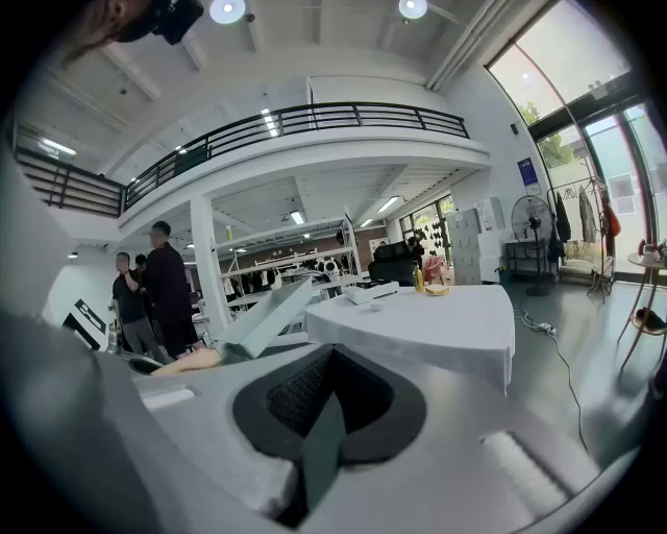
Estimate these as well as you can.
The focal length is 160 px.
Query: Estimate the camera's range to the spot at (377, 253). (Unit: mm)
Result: Looks like 1526 mm.
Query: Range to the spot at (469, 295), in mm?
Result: 664 mm, roughly.
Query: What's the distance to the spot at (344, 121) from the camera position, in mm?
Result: 2086 mm from the camera.
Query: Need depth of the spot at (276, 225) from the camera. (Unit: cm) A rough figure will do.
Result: 429 cm from the camera.
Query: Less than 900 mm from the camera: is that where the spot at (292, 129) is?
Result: Nope.
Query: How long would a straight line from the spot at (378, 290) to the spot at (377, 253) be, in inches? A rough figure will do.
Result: Around 24 in.
